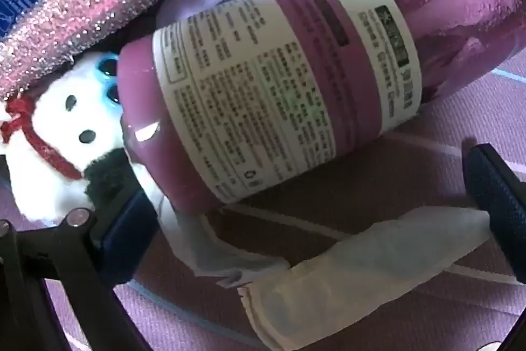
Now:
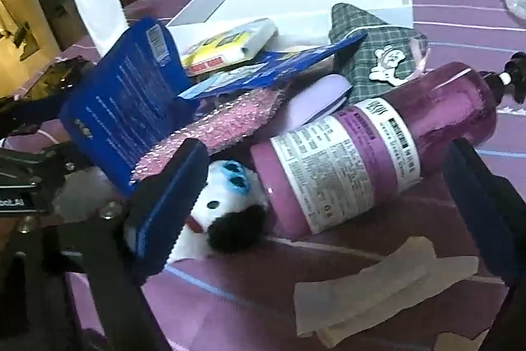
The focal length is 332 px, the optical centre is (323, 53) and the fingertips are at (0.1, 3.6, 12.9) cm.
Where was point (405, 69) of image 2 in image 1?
out of view
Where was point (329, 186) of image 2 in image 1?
[251, 138]
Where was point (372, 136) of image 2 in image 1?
[343, 39]
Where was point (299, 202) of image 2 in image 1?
[195, 166]
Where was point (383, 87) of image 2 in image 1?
out of view
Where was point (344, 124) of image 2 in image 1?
[288, 11]
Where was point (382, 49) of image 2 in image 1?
out of view
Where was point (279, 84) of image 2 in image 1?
out of view
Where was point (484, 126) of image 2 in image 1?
[515, 36]
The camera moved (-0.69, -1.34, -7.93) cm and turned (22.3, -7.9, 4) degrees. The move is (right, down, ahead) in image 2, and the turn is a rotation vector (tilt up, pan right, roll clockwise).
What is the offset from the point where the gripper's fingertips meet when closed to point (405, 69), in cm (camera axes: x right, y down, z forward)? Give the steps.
In image 1: out of view, so can't triangulate
Depth by eye ≈ 22.2 cm
Right of the camera = (x - centre x) · depth / focal length = (405 - 323) · 22.2 / 332 = 5.5 cm
Down from the camera = (y - centre y) · depth / focal length = (69 - 53) · 22.2 / 332 = 1.1 cm
From the fingertips = (right, down, depth) - fingertips = (5.5, 1.1, 22.2) - (0.1, 3.6, 12.9) = (5.4, -2.5, 9.3) cm
Between the fingers? no
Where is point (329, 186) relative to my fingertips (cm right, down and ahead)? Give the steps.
In image 1: (251, 138)
Lens distortion: small
Corrected for the turn = (251, 138) rotated by (-22.3, 7.9, -4) degrees = (301, 301)
Shift in y = 301 - 186 = 115 px
Pixels from centre = 301 - 53 = 248 px
Depth = (focal length · move down - pixels from centre · move ahead) / shift = (332 · (-1.34) - 248 · (-7.93)) / 115 = (-444.88 - (-1966.64)) / 115 = 1521.76 / 115 = 13.2 cm
Right of the camera ≈ 0.2 cm
Down from the camera ≈ 5.6 cm
From the fingertips = (right, down, depth) - fingertips = (0.2, 5.6, 13.2) - (0.1, 3.6, 12.9) = (0.1, 2.0, 0.3) cm
Between the fingers? no
